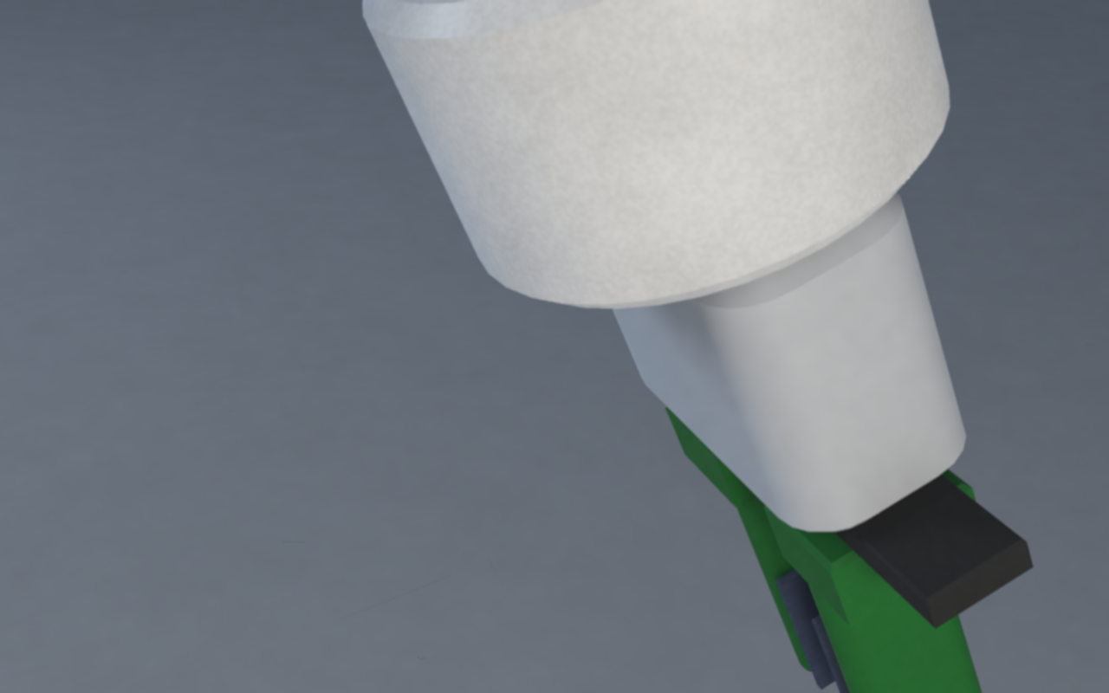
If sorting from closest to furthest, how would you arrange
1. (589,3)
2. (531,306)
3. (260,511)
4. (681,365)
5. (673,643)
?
(589,3)
(681,365)
(673,643)
(260,511)
(531,306)

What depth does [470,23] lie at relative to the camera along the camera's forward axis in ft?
0.523

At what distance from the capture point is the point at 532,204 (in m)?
0.172

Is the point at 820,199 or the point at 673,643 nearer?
the point at 820,199

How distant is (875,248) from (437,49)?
0.062m

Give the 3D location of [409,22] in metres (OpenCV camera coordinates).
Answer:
(-0.018, -0.039, 0.167)

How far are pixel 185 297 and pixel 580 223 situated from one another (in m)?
1.094

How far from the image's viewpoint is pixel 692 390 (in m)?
0.212

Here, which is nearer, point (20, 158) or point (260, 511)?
point (260, 511)

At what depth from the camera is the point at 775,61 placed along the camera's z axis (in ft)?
0.520

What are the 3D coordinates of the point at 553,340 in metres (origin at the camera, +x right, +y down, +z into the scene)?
(-0.001, -0.005, 1.131)

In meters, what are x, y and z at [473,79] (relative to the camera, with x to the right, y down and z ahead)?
(-0.010, -0.032, 0.164)

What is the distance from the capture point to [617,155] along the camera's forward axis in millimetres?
163

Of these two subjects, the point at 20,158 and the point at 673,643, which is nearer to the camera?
the point at 673,643

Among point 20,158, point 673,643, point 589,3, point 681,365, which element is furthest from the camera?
point 20,158

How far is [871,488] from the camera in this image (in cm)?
19.5

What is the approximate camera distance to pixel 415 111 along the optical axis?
18.0cm

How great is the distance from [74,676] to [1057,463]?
63.8cm

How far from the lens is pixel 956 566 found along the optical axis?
0.616ft

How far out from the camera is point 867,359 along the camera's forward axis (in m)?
0.185

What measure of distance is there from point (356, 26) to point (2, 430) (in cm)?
172.2
